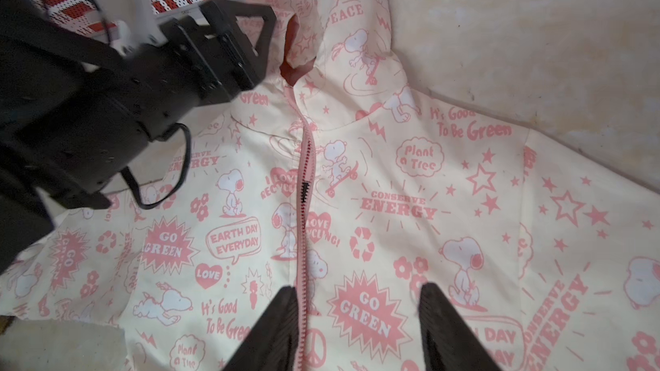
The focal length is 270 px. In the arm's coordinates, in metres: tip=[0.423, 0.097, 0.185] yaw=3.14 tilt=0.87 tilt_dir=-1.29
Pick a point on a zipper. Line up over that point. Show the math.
Zipper: at (304, 210)
Spot straight below the gripper: (412, 284)
Error right in the image ≈ -0.112 m
Error up in the image ≈ 0.066 m
Image right, in the arm's axes = (cos(yaw), sin(yaw)) = (cos(3.14), sin(3.14)) = (-1.000, 0.002)
Image up, in the arm's axes = (-sin(yaw), cos(yaw)) = (-0.002, -1.000)
Move = error right · image right + error up · image up = -0.112 · (-1.000, 0.002) + 0.066 · (-0.002, -1.000) = (0.112, -0.066) m
Goal = tip + move = (0.423, 0.097) + (0.112, -0.066) = (0.535, 0.031) m
Distance to move = √(0.112² + (-0.066)²) = 0.130 m
Lined up to begin with (within 0.02 m)? 0.130 ≥ 0.02, so no
